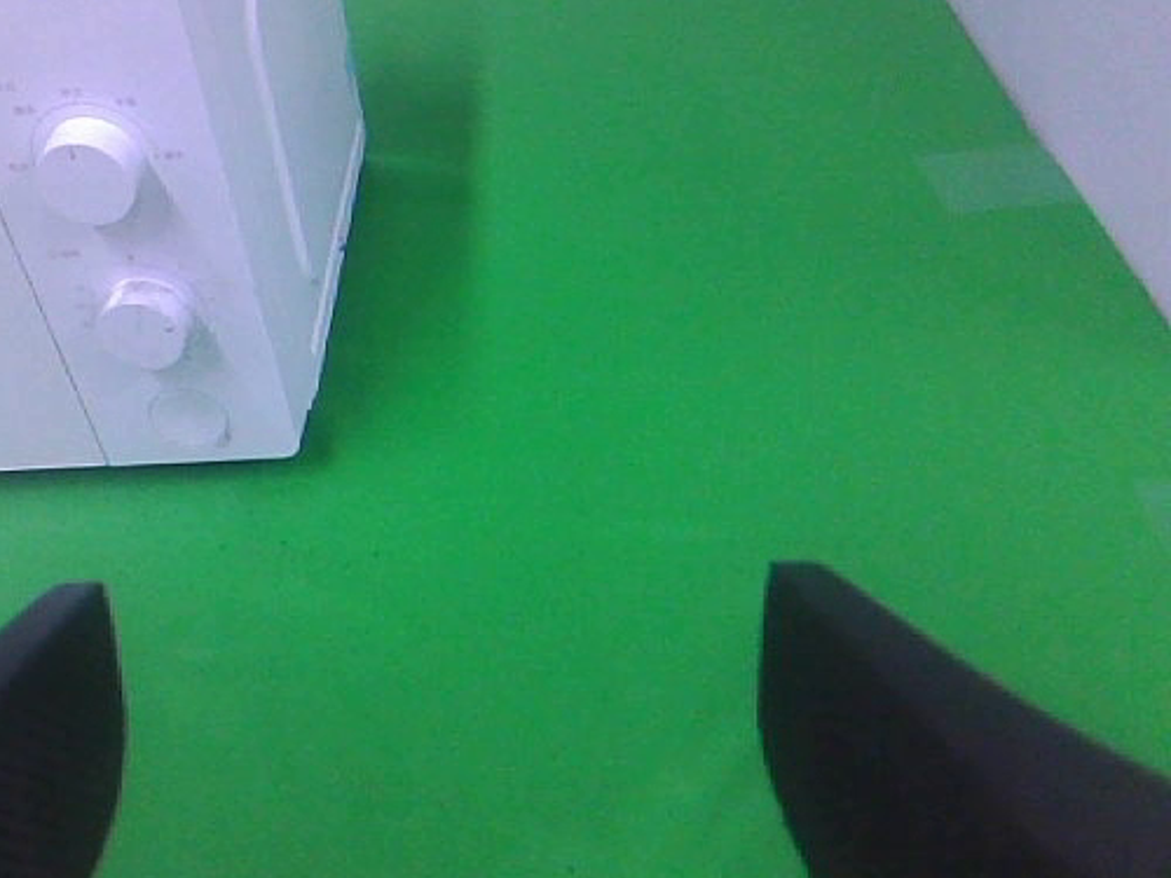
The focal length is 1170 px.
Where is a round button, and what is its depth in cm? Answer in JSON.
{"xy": [90, 162], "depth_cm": 41.7}
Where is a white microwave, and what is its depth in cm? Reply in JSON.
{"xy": [17, 127], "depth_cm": 42.8}
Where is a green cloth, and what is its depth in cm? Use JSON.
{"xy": [673, 326], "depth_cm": 60.6}
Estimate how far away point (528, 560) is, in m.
0.505
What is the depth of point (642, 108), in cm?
76.1
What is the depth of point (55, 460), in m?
0.544
